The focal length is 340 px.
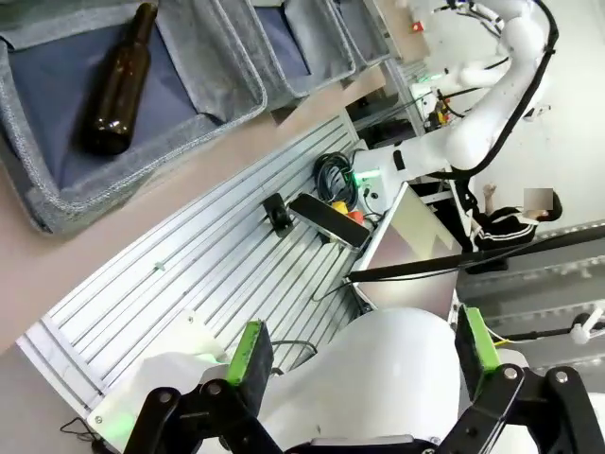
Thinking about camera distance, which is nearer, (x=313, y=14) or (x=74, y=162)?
(x=74, y=162)

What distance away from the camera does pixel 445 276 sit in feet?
3.800

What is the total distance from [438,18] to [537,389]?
316.2 centimetres

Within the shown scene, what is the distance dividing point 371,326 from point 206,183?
263mm

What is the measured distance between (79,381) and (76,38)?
1.368 ft

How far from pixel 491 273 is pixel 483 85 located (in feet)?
7.273

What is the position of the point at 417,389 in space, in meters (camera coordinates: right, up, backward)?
(0.085, -0.116, -0.225)

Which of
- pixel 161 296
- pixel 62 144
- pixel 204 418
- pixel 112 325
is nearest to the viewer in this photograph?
pixel 204 418

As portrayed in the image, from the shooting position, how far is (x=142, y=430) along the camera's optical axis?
0.247ft

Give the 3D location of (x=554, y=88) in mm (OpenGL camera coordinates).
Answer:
(2191, 1252, -2217)

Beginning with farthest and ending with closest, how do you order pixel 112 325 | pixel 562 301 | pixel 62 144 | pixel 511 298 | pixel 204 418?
1. pixel 511 298
2. pixel 562 301
3. pixel 112 325
4. pixel 62 144
5. pixel 204 418

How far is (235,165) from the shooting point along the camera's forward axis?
0.458 m

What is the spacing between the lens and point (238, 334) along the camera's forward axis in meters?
0.579

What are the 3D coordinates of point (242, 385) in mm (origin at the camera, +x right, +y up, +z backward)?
(-19, -48, -100)

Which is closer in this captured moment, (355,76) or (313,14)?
(313,14)

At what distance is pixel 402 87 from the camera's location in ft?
5.550

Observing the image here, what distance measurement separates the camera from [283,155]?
2.546 ft

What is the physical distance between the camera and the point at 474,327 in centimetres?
11.3

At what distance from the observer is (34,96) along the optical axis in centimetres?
23.7

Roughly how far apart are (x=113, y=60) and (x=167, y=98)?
0.097m

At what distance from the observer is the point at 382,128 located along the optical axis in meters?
2.129

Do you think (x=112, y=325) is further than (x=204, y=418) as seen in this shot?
Yes

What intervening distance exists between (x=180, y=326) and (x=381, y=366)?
34.9cm
